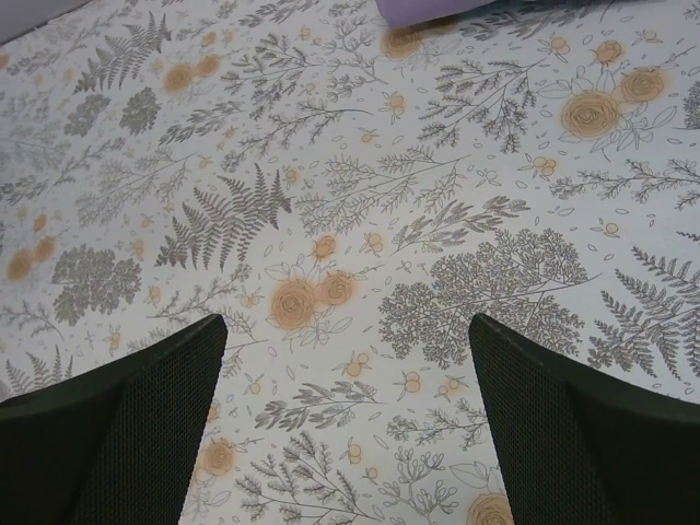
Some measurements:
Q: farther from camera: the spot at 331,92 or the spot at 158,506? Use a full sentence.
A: From the camera's viewpoint, the farther of the spot at 331,92 and the spot at 158,506 is the spot at 331,92.
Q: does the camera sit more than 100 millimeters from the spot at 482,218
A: Yes
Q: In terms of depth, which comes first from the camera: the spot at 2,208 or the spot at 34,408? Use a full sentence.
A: Looking at the spot at 2,208 and the spot at 34,408, the camera sits closer to the spot at 34,408.
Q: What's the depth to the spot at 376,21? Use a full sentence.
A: From the viewpoint of this photo, the spot at 376,21 is 416 millimeters away.
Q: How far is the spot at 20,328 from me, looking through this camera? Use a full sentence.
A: Looking through the camera, the spot at 20,328 is about 473 millimeters away.
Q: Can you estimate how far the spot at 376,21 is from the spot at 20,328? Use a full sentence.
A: The vector from the spot at 20,328 to the spot at 376,21 has a length of 503 millimeters.
